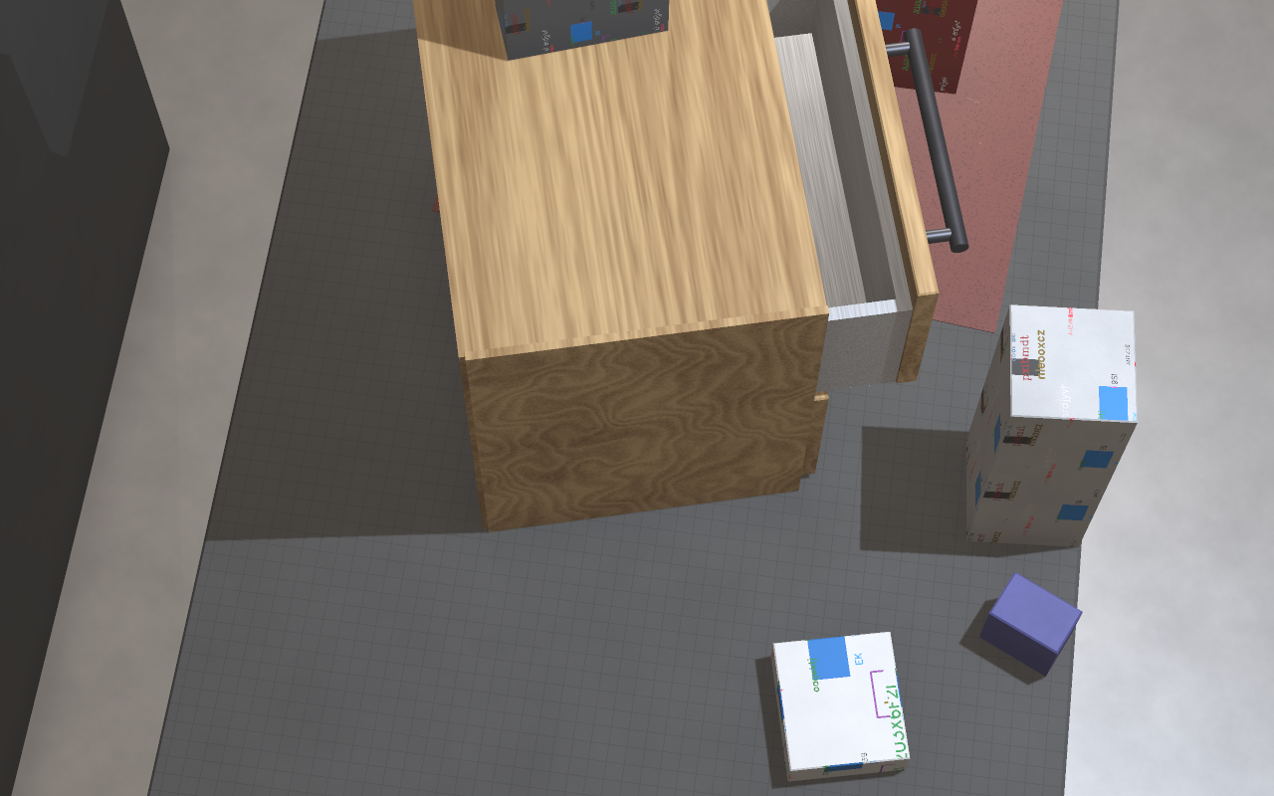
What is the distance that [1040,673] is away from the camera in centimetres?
155.3

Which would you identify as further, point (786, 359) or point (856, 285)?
point (856, 285)

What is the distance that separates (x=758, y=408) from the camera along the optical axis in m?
1.47

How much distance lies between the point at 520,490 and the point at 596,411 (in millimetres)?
115

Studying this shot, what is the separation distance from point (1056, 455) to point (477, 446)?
1.111 ft

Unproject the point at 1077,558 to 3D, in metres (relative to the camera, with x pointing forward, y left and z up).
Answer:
(1.586, -0.280, -0.102)

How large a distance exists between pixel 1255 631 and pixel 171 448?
3.360ft

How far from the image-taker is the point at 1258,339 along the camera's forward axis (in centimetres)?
241.4

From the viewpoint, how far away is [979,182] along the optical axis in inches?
66.76

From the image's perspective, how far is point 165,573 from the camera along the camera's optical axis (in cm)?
231.0

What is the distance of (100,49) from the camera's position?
2.20 meters

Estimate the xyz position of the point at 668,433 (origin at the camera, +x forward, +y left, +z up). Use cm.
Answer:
(148.6, -1.9, -2.1)

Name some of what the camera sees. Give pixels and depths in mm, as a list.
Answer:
- box (1050, 424): 1415 mm

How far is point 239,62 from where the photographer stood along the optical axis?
8.315ft

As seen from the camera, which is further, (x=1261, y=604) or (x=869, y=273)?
(x=1261, y=604)

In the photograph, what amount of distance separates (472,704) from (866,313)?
1.186ft

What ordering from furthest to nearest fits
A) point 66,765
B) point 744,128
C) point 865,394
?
1. point 66,765
2. point 865,394
3. point 744,128

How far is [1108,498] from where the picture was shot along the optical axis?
2346 millimetres
